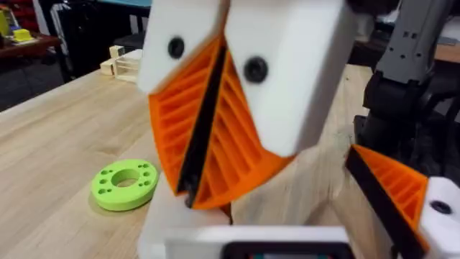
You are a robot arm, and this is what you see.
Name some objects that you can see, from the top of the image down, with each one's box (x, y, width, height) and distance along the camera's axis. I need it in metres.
- yellow plastic object: [13, 29, 21, 13]; 1.324 m
- wooden block: [109, 45, 16, 13]; 0.748 m
- wooden block: [100, 58, 16, 18]; 0.720 m
- green plastic ring: [91, 160, 68, 51]; 0.343 m

